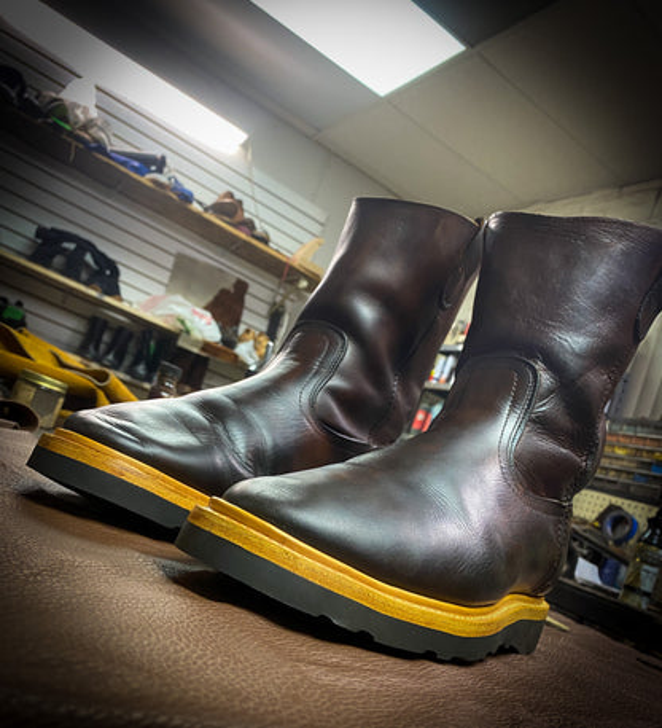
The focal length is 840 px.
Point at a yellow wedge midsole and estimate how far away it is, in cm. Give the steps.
Position in the image: (360, 582)
Edges: (188, 518), (541, 620)
Size in pixels = √((541 − 188)² + (620 − 518)²) = 367 px
Actual size ≈ 23.8 cm
Depth = focal length × actual size ÷ size in pixels = 840 × 23.8 ÷ 367 = 54.5 cm
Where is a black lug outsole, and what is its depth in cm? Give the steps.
Position in the image: (347, 609)
Edges: (175, 542), (532, 650)
Size in pixels = √((532 − 175)² + (650 − 542)²) = 373 px
Actual size ≈ 23.8 cm
Depth = focal length × actual size ÷ size in pixels = 840 × 23.8 ÷ 373 = 53.6 cm
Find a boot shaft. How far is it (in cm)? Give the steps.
Position in the image: (389, 309)
Edges: (350, 437), (420, 204)
Size in pixels = √((420 − 350)² + (437 − 204)²) = 243 px
Actual size ≈ 22.0 cm
Depth = focal length × actual size ÷ size in pixels = 840 × 22.0 ÷ 243 = 76.0 cm
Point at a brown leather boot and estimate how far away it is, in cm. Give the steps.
Position in the image: (299, 384)
Edges: (105, 499), (478, 254)
Size in pixels = √((478 − 105)² + (499 − 254)²) = 446 px
Actual size ≈ 38.6 cm
Depth = focal length × actual size ÷ size in pixels = 840 × 38.6 ÷ 446 = 72.7 cm
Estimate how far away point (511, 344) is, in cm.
67.6
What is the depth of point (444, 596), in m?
0.584
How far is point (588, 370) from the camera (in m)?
0.665
